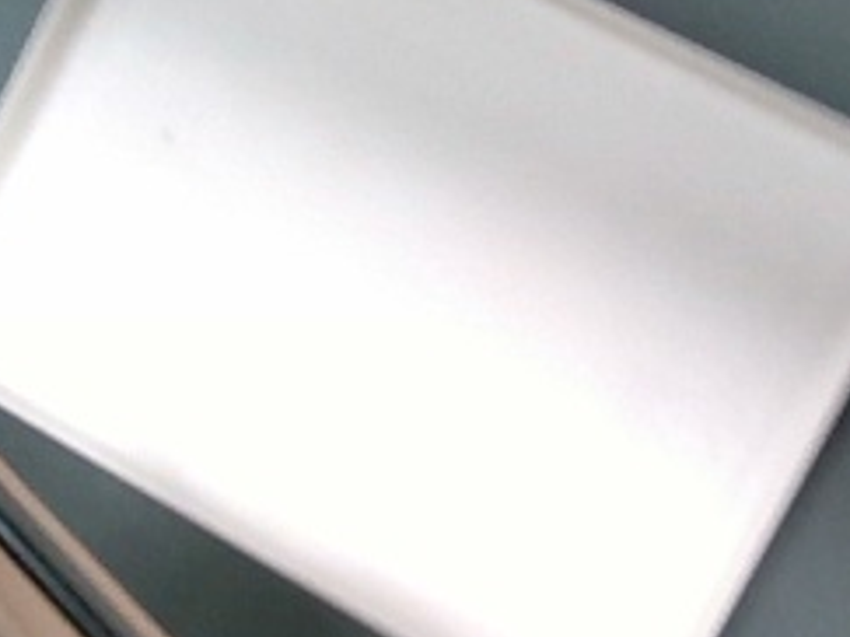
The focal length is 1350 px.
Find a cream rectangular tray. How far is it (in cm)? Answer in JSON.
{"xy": [418, 257], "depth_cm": 57.5}
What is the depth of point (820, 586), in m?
0.55
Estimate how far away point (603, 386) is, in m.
0.56
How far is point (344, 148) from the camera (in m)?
0.58
